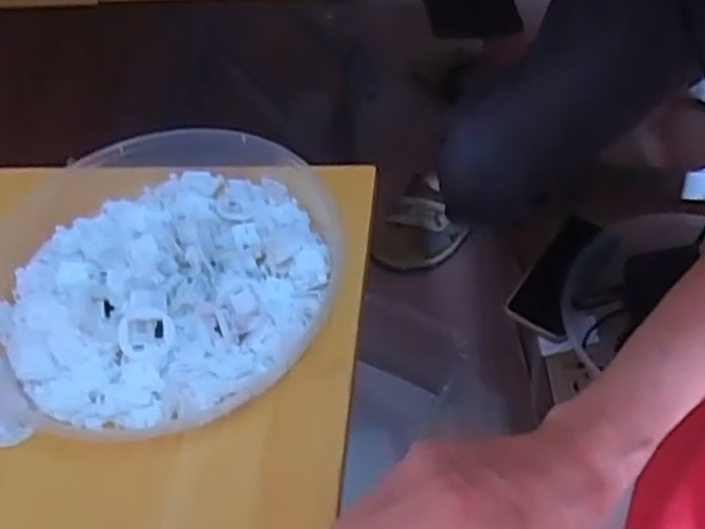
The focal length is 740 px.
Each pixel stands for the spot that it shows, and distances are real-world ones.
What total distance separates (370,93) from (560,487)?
1353 mm

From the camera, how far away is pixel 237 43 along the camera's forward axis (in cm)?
135.6

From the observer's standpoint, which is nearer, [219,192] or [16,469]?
[16,469]

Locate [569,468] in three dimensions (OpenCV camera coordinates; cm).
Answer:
(8.8, 8.3, 29.3)

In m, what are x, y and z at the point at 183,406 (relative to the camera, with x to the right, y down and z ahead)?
(-0.097, 0.082, 0.435)

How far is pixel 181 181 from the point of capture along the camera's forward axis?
55.2 cm

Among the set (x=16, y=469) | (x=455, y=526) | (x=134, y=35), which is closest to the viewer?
(x=455, y=526)

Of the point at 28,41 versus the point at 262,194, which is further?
the point at 28,41

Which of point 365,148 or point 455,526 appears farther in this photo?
point 365,148

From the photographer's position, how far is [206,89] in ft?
4.873

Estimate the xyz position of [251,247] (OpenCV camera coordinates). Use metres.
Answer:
(-0.066, -0.011, 0.498)

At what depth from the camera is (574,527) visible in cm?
28.1

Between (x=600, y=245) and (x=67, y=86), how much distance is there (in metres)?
1.079

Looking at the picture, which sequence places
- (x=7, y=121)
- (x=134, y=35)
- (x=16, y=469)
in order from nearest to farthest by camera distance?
(x=16, y=469) → (x=134, y=35) → (x=7, y=121)

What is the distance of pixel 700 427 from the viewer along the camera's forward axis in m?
0.348

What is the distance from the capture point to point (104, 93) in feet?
4.812

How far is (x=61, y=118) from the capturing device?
4.961ft

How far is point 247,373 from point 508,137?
0.384m

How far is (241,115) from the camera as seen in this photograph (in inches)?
61.66

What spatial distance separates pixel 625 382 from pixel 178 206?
0.341 m

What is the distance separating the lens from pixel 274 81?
58.06 inches

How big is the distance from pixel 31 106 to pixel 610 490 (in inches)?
56.31

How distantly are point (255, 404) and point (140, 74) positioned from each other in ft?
3.737
